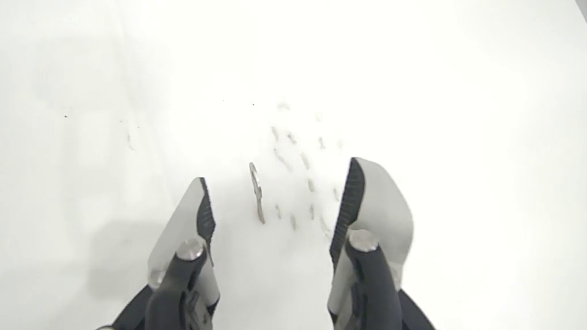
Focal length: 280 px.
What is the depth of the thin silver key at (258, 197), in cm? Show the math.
Physical span ≈ 3.3 cm
Edges: (252, 163), (263, 223)
Span in the image = √((263 - 252)² + (223 - 163)²) = 61 px
Depth = focal length · physical span / span in the image = 280 · 3.3 / 61 = 15.1 cm
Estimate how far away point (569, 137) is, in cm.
20.0
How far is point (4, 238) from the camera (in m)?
0.128
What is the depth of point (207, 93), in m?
0.154
